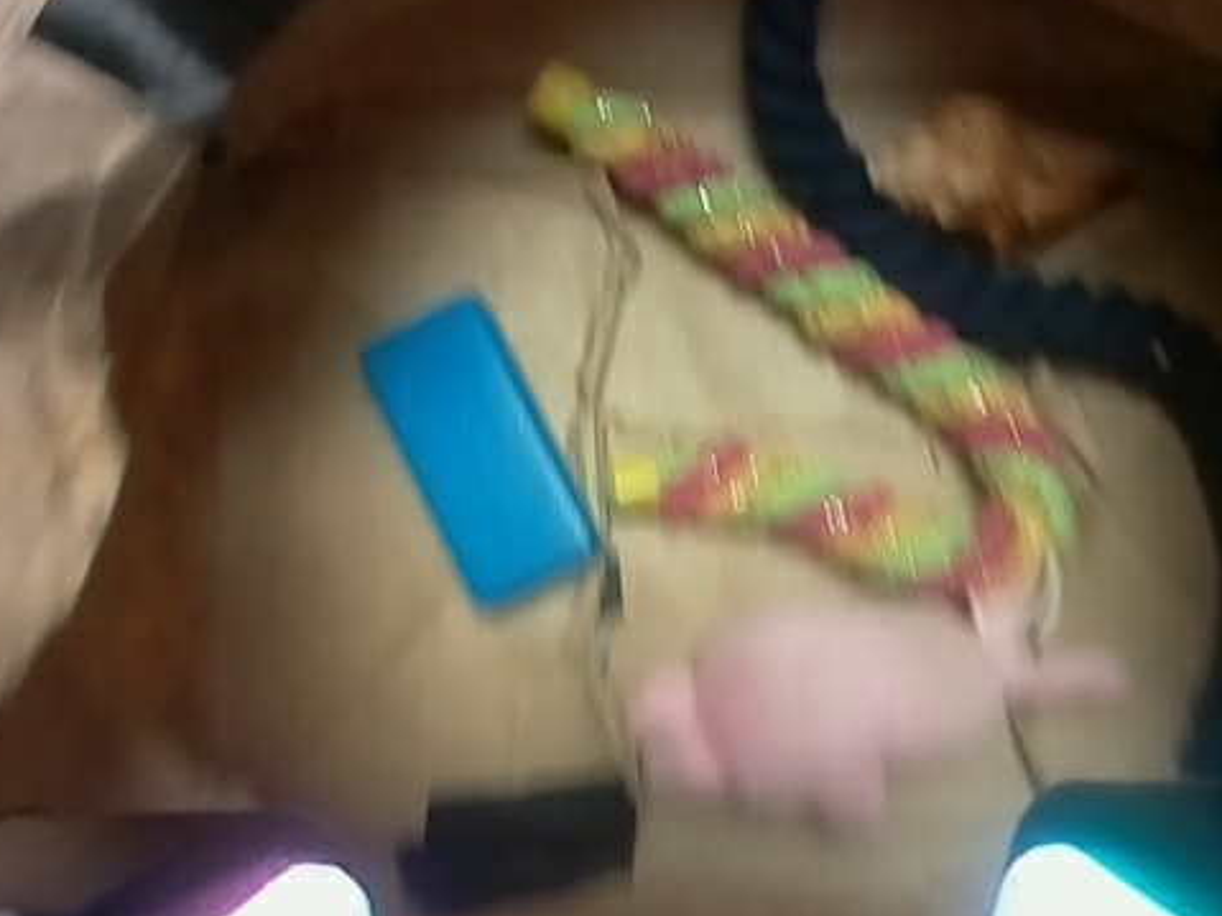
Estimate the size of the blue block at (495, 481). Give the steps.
Actual span ≈ 6.5 cm
Opposite edges: (418, 321), (546, 588)
Span in the image = √((546 - 418)² + (588 - 321)²) = 296 px
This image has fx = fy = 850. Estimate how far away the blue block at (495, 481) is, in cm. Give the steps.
Depth = focal length × actual span / span in the image = 850 × 6.5 / 296 = 18.7 cm
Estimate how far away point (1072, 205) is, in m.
0.178
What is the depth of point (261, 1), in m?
0.104
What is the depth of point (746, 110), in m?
0.191
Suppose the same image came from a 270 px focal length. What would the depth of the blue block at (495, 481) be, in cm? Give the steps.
Depth = focal length × actual span / span in the image = 270 × 6.5 / 296 = 5.9 cm
